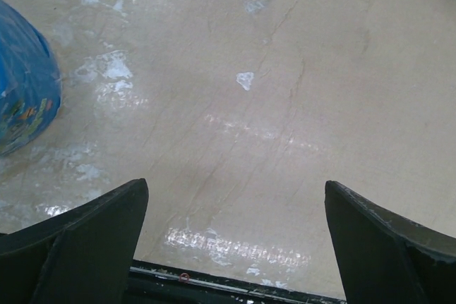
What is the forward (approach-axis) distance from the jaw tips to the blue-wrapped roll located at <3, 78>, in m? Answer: 0.040
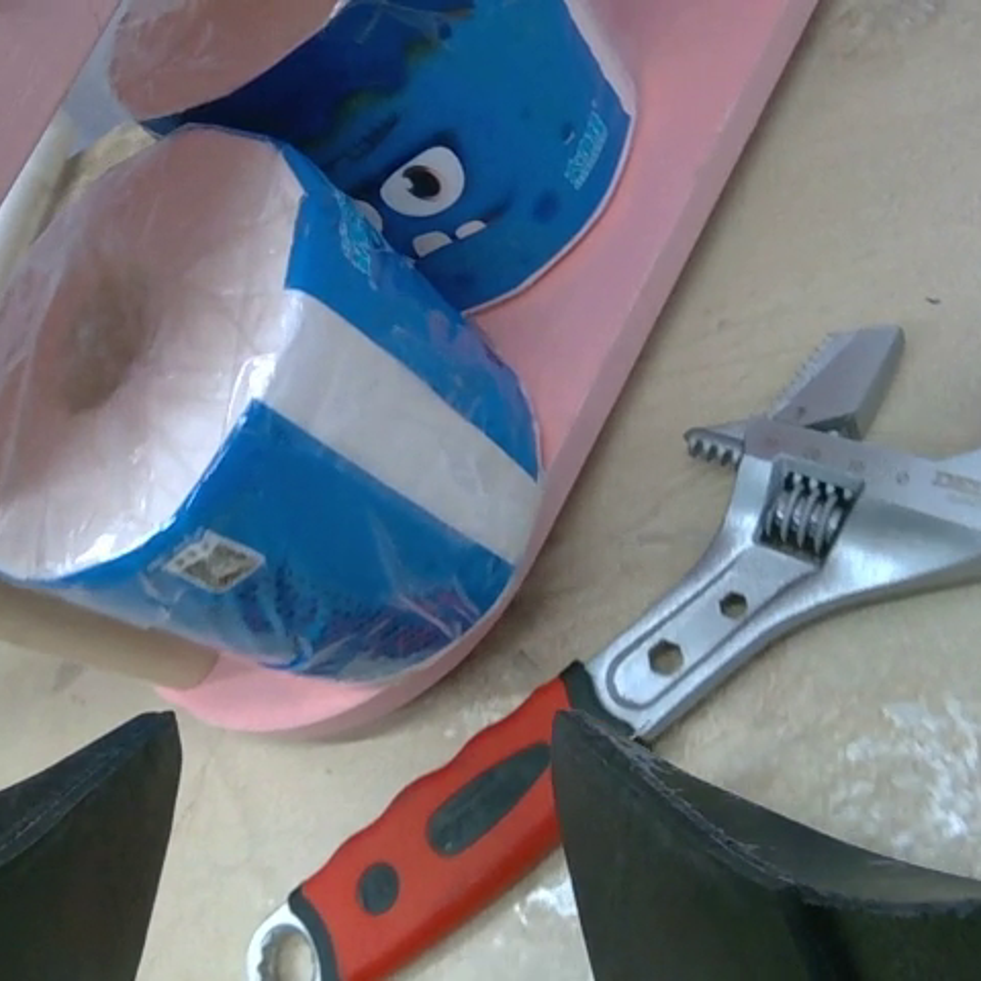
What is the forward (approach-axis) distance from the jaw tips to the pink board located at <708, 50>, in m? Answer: 0.194
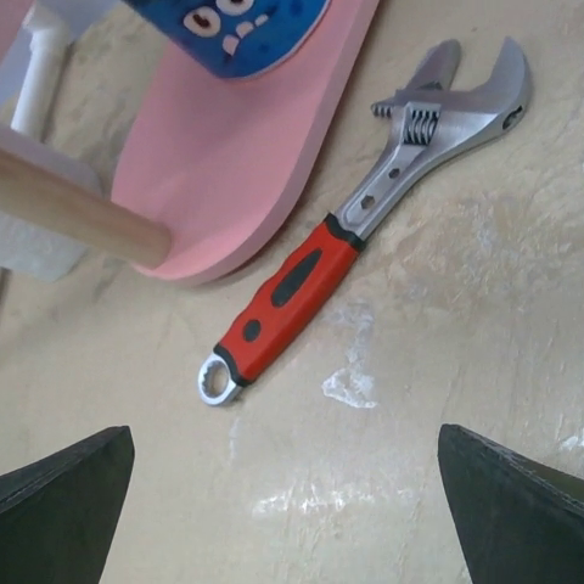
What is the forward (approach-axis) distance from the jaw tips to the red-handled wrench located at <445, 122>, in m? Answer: 0.173
